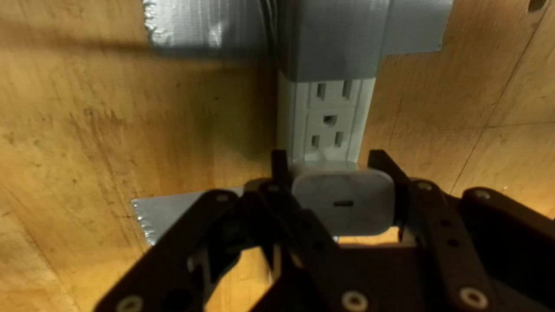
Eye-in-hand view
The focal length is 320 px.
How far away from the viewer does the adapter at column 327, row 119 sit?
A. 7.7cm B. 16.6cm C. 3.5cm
B

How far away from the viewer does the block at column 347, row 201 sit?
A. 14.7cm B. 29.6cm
A

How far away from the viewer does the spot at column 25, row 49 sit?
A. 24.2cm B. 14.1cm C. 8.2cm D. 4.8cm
B

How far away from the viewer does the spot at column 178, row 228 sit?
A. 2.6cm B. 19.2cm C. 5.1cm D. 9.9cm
D

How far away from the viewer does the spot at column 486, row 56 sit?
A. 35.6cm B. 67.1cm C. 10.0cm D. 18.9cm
D

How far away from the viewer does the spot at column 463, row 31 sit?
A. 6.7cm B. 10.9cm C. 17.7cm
C

